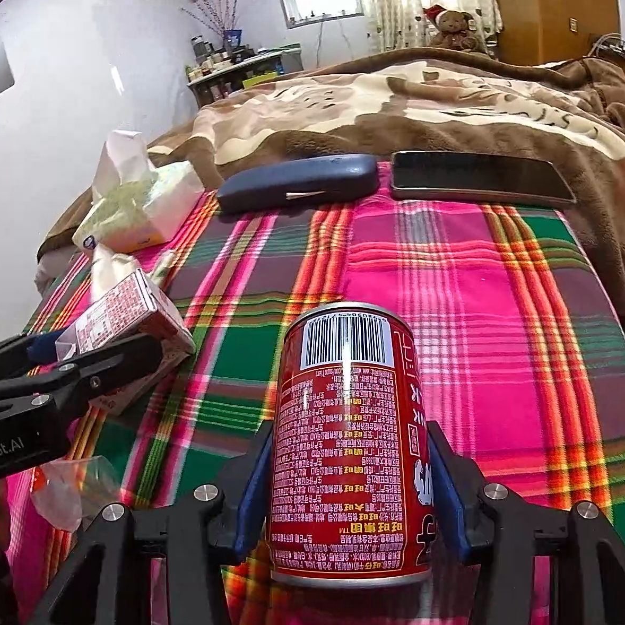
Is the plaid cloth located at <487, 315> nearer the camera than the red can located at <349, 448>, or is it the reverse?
The red can.

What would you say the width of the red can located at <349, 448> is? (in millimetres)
45 millimetres

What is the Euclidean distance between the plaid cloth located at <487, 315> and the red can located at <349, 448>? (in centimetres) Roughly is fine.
It comes to 11 centimetres.

